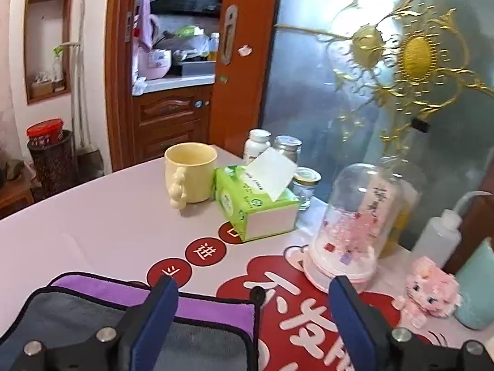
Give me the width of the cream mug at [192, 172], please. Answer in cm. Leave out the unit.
8.7
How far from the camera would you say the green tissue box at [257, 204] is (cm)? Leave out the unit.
40.5
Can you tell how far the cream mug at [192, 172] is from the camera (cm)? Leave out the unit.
44.2
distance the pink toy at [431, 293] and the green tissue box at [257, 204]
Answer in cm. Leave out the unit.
28.5
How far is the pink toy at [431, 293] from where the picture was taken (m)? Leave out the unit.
0.301
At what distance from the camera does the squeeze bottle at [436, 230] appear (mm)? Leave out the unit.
348
